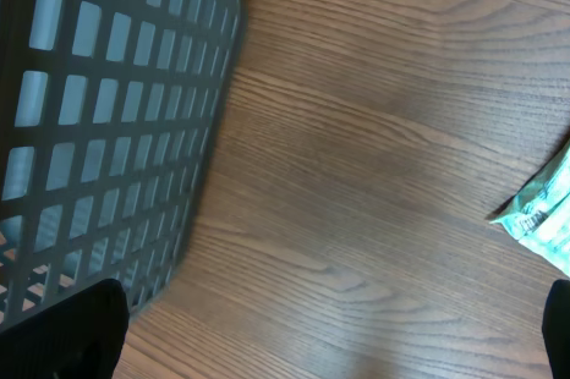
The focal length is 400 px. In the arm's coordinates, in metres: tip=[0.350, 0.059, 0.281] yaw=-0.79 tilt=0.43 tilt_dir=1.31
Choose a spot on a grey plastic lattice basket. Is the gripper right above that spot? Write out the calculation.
Grey plastic lattice basket: pixel (102, 44)
Spot straight below the gripper: (396, 174)
Error right in the picture ≈ -0.141 m
Error up in the picture ≈ 0.083 m
Picture right, in the arm's axes = (cos(yaw), sin(yaw)) = (cos(-0.79), sin(-0.79)) = (0.704, -0.710)
Picture up, in the arm's axes = (-sin(yaw), cos(yaw)) = (0.710, 0.704)
Move = error right × picture right + error up × picture up = -0.141 × (0.704, -0.710) + 0.083 × (0.710, 0.704) = (-0.040, 0.159) m
New position = tip + move = (0.350, 0.059) + (-0.040, 0.159) = (0.310, 0.218) m
Distance to move = √((-0.040)² + 0.159²) = 0.164 m
Lined up (within 0.02 m)? 0.164 ≥ 0.02, so no
